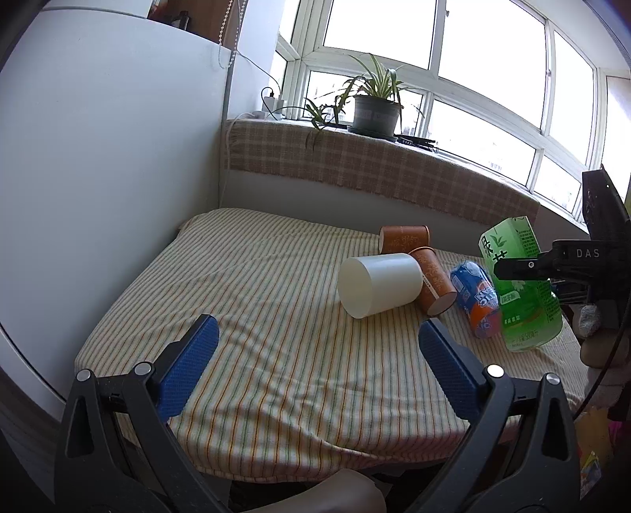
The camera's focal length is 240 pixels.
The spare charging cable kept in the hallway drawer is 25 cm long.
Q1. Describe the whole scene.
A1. A striped cloth covers a surface beside a curved bank of windows, with paper cups, a blue can and a green carton grouped towards its right side. A potted plant sits on the windowsill above a checked cloth. Black gripper jaws with blue pads reach in from the bottom, and another black device is at the right beside a gloved hand.

Q2. What's the z-distance of pixel (445, 358) from the camera in cm?
A2. 7.7 centimeters.

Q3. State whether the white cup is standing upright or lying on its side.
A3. Lying on its side

Q4. If you measured from the camera, how much farther would pixel (175, 274) be than the white cup seen at (379, 284) in cm?
A4. 3.9 centimeters.

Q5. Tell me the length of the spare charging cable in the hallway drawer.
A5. 25 cm

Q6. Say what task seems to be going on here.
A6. Grippers seem to be picking up or sorting empty cups and drink containers on a cloth-covered surface.

Q7. Give an estimate of the distance between the white cup seen at (379, 284) and the checked windowsill cloth seen at (375, 166). [cm]
A7. 37.5 centimeters.

Q8. Which one's nearer, the striped tablecloth seen at (245, 300) or the checked windowsill cloth seen at (375, 166)?
A8. The striped tablecloth.

